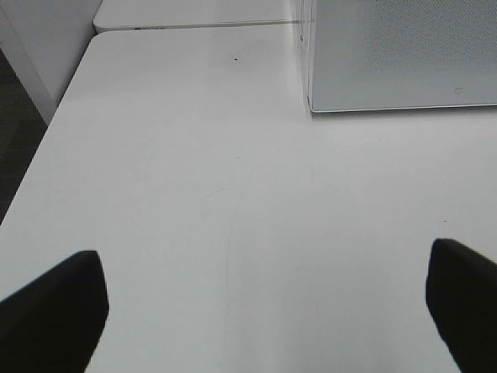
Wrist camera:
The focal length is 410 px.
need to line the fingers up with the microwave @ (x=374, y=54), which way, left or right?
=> Right.
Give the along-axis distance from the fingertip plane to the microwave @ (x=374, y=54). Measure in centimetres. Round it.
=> 39 cm.
